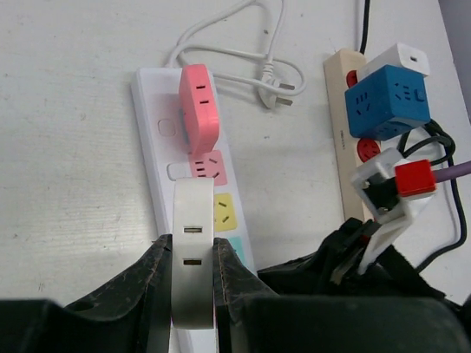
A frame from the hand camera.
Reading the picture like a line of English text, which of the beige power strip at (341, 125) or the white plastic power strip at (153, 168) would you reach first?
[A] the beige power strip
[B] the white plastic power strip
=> B
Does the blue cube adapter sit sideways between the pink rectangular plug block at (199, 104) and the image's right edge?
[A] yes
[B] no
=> A
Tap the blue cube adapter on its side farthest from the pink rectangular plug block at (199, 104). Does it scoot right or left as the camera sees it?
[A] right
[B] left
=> B
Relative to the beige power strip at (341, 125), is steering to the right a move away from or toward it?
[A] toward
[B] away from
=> A
